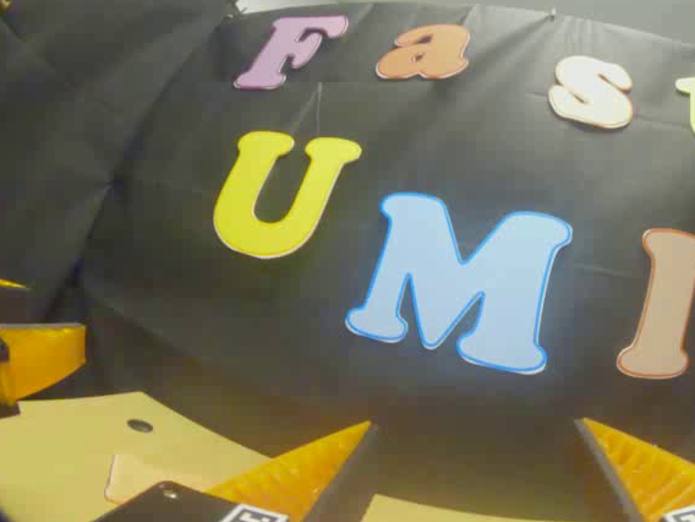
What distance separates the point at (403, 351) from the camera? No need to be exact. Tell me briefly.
52 cm or so.
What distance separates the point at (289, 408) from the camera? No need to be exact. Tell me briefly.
57 cm or so.
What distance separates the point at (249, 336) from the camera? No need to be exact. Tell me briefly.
61 cm or so.
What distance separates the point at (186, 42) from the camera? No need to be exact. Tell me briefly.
76 cm or so.
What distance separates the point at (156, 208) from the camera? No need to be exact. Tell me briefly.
72 cm or so.
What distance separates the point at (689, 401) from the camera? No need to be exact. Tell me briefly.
36 cm or so.
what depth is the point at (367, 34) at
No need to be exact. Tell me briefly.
Somewhere near 65 cm.
